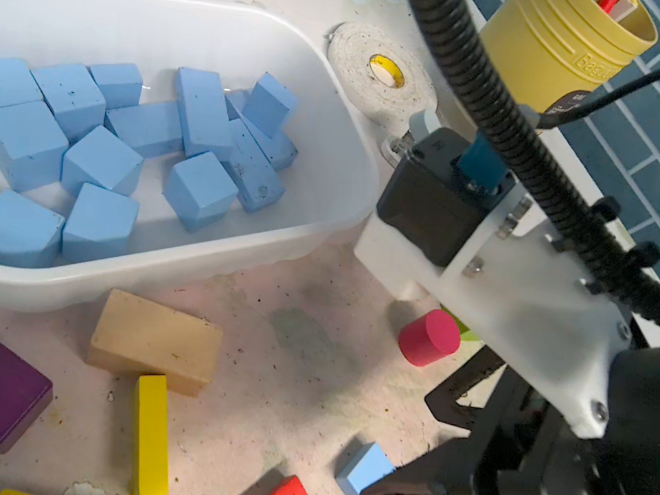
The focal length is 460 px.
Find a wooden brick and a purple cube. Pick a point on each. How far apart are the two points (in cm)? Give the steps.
Wooden brick: at (147, 339), depth ≈ 22.3 cm
Purple cube: at (1, 393), depth ≈ 19.0 cm
Offset in the image plane ≈ 5.1 cm
Depth offset = 22.3 − 19.0 = 3.3 cm
Distance = √(offset in the image plane² + depth offset²) = √(5.1² + 3.3²) = 6.1 cm
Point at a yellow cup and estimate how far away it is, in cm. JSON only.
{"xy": [555, 44], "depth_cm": 37.7}
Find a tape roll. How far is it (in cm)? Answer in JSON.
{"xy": [380, 70], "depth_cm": 46.2}
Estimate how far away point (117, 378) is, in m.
0.237
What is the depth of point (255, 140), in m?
0.327
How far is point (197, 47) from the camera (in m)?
0.306
